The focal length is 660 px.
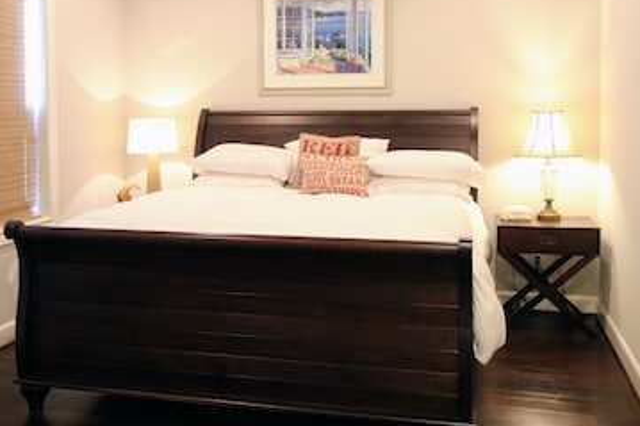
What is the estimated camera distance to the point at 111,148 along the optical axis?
4520mm

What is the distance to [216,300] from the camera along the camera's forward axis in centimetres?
255

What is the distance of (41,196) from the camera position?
3.85 meters

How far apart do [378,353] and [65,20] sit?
2835mm

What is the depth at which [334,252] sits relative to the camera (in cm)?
238

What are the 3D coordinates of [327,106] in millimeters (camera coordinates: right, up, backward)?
(45, 721, -4380)

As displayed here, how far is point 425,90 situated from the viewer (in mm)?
4217

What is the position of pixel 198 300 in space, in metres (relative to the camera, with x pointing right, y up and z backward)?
(-0.47, -0.33, -2.56)

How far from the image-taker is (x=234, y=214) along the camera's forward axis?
295 centimetres

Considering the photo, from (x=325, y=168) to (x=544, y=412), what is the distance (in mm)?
1661

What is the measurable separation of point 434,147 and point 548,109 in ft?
2.36

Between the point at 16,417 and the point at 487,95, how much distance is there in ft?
10.3

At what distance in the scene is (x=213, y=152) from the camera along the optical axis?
4080 mm

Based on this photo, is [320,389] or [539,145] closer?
[320,389]

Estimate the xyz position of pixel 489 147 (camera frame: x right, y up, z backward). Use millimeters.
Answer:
(1058, 421, -4178)

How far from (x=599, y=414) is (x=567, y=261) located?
1.45 meters

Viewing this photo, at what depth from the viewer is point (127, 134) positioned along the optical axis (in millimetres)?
4651

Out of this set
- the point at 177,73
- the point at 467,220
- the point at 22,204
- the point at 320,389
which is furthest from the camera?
the point at 177,73

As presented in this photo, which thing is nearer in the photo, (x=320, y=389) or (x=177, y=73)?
(x=320, y=389)

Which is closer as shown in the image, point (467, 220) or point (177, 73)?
point (467, 220)

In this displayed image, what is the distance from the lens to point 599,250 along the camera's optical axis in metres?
3.77

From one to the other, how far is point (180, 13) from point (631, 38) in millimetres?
2854

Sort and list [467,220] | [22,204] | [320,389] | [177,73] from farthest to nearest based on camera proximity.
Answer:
[177,73] → [22,204] → [467,220] → [320,389]
